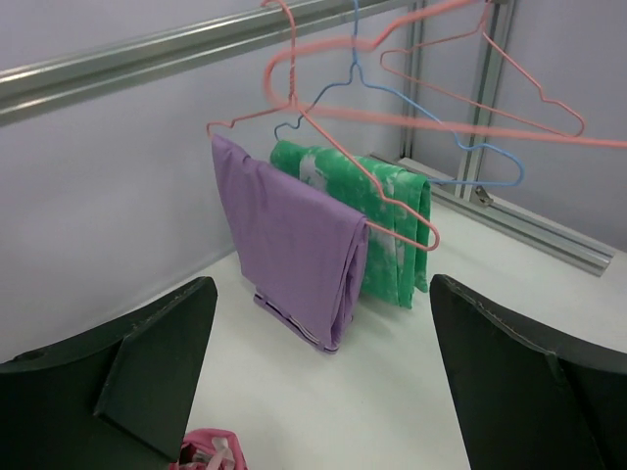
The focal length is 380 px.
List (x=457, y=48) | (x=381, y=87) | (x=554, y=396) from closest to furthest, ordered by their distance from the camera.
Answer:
1. (x=554, y=396)
2. (x=457, y=48)
3. (x=381, y=87)

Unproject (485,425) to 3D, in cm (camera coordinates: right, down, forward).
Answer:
(4.4, 5.0, 9.9)

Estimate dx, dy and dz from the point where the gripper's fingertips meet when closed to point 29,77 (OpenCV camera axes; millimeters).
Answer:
(-208, -133, 123)

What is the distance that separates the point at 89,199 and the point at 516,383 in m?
0.699

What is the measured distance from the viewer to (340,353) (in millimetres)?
634

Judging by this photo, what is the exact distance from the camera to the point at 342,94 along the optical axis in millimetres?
889

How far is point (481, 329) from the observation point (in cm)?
10.1

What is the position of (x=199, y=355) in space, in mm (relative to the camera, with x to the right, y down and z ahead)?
(-41, 41, 131)

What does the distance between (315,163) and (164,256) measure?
1.301 ft

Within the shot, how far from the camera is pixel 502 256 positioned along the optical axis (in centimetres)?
77.7

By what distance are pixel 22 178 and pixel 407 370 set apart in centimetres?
64.8

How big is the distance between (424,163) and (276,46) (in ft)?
1.884

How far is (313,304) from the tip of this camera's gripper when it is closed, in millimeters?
424

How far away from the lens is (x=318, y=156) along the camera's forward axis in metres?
0.576

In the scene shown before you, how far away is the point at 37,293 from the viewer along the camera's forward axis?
645 mm

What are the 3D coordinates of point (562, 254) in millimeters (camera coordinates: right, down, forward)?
(484, 37, 751)

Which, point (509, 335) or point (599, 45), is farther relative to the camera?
point (599, 45)

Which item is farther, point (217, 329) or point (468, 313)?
point (217, 329)

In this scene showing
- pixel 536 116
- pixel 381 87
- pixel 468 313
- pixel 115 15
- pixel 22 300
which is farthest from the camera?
pixel 381 87

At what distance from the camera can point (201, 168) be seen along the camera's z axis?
0.737m

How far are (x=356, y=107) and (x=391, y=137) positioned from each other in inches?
7.58

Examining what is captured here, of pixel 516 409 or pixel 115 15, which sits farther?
pixel 115 15

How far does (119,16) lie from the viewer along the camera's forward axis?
1.712 feet

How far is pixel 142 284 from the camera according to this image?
770mm

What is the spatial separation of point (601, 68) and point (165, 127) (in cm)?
78.4

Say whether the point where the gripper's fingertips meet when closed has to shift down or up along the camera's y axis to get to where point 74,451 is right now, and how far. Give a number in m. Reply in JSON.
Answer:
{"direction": "down", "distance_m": 0.021}

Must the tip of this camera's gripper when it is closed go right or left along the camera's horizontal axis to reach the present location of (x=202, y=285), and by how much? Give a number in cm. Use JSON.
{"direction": "left", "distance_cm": 4.2}
